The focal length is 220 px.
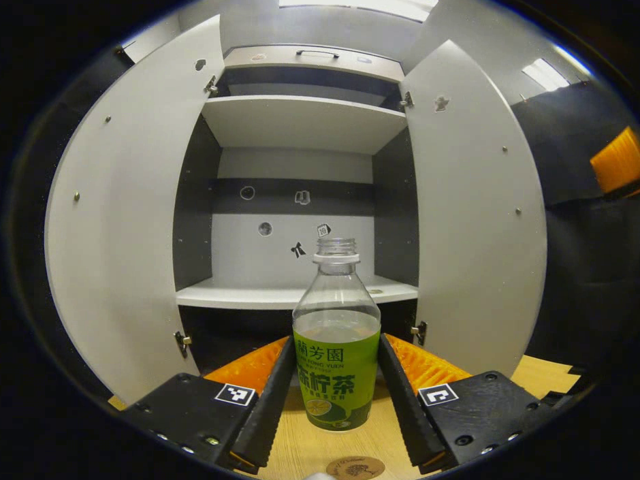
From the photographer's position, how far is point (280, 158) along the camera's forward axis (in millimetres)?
596

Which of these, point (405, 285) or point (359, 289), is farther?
point (405, 285)

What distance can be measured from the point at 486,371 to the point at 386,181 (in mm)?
538

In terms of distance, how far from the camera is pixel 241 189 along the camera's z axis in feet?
1.883

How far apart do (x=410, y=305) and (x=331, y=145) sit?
524mm

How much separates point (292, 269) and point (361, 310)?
0.487 meters

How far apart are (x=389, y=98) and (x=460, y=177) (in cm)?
40.2

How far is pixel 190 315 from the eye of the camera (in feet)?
1.220

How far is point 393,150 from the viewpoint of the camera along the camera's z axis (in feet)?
1.651

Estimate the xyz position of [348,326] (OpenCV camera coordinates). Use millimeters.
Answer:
(15, 55, 114)

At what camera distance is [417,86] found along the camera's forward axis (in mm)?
338

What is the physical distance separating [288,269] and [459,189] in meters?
0.469

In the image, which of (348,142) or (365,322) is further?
(348,142)

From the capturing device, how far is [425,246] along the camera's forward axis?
37.9 cm

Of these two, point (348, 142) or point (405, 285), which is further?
point (348, 142)

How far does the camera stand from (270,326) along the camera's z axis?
565mm

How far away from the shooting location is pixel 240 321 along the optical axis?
1.807 feet

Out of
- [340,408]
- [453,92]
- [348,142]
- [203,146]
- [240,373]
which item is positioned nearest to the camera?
[240,373]

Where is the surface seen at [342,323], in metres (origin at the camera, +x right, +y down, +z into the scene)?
(0.011, 0.053, 0.115)

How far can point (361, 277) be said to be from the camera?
0.612 metres

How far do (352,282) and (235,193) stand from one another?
539mm

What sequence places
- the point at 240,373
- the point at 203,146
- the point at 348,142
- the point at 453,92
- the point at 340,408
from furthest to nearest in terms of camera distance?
the point at 348,142 > the point at 203,146 > the point at 453,92 > the point at 340,408 > the point at 240,373

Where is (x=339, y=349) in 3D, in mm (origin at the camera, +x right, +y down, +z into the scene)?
(9, 70, 109)
